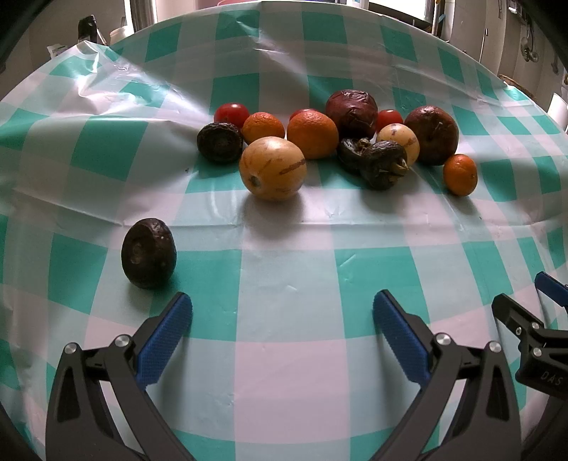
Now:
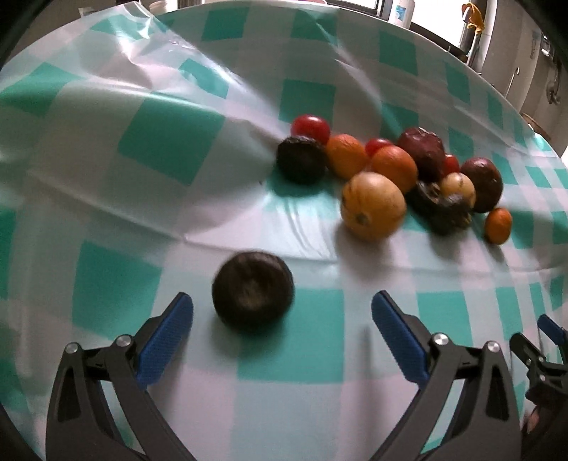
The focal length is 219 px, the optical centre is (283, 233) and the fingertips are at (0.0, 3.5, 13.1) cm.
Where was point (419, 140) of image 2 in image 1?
[341, 100]
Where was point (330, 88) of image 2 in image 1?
[255, 76]
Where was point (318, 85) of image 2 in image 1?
[243, 76]
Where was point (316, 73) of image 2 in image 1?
[239, 66]
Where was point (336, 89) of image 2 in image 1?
[260, 75]
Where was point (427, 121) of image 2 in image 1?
[364, 85]
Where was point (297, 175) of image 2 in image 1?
[217, 157]
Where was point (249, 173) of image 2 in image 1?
[175, 164]
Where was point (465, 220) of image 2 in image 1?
[398, 167]
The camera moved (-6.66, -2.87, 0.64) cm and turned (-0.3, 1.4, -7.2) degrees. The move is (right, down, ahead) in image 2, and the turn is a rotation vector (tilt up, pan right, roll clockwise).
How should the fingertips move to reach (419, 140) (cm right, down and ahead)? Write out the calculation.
Same point in image 1: (341, 100)
Lens distortion: too large to triangulate
Estimated depth ≈ 17.1 cm
Right of the camera ≈ 13.3 cm
Down from the camera ≈ -9.1 cm
From the fingertips = (right, down, depth) − fingertips = (13.3, -9.1, 17.1) − (0.0, 3.5, 13.1) = (13.3, -12.6, 4.0) cm
Between the fingers? no
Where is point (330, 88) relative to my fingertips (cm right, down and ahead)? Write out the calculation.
Same point in image 1: (255, 76)
Lens distortion: too large to triangulate
Estimated depth ≈ 19.5 cm
Right of the camera ≈ 5.1 cm
Down from the camera ≈ -15.6 cm
From the fingertips = (right, down, depth) − fingertips = (5.1, -15.6, 19.5) − (0.0, 3.5, 13.1) = (5.1, -19.1, 6.4) cm
Between the fingers? no
